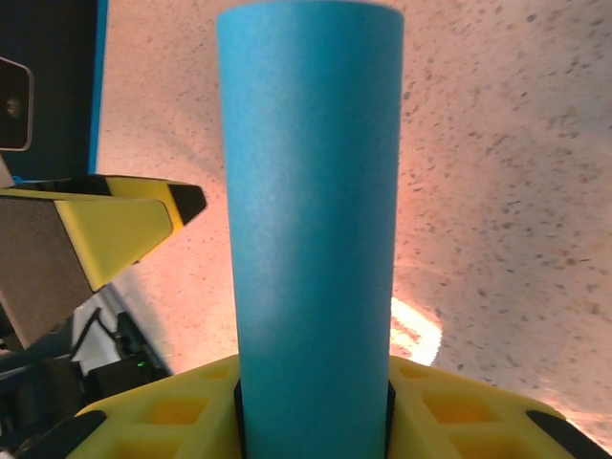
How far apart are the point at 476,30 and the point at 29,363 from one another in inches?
19.04

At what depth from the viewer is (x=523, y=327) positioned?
0.564 feet

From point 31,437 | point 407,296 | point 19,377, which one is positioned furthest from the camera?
point 19,377

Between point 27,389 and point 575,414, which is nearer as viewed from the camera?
point 575,414

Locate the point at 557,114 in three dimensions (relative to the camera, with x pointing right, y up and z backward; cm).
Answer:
(10.5, 5.0, -15.5)

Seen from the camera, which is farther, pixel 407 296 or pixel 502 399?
pixel 407 296

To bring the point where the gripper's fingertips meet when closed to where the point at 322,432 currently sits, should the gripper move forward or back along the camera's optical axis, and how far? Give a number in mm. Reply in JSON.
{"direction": "back", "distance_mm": 30}

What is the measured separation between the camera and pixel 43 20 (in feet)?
1.533

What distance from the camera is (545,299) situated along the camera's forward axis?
16.5 centimetres

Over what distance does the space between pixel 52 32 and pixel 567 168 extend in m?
0.589

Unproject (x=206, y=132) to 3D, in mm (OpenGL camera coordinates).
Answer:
(-92, 92, -340)

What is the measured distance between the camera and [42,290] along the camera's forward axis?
0.135 meters

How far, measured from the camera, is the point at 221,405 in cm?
6.5

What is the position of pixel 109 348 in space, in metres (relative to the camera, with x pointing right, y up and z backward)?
(-0.291, -0.169, -0.546)

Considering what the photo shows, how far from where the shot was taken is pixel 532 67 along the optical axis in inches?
6.32

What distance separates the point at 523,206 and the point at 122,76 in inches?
18.50

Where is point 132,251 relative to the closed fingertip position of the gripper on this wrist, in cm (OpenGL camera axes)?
(-7.0, 2.8, -5.3)

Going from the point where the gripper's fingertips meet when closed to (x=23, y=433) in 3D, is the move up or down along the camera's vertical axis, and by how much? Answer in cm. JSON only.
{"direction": "down", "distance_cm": 14.9}

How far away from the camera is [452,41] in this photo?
0.182 meters

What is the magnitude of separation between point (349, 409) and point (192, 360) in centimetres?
37.2

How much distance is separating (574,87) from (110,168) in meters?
0.524

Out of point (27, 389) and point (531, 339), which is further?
point (27, 389)

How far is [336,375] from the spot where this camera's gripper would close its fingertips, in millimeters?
34

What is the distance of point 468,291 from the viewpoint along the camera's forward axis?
0.618ft

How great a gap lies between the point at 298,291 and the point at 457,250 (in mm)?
154

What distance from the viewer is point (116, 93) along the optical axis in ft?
1.566

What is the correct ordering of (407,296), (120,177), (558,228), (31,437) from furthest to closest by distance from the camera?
(31,437)
(120,177)
(407,296)
(558,228)
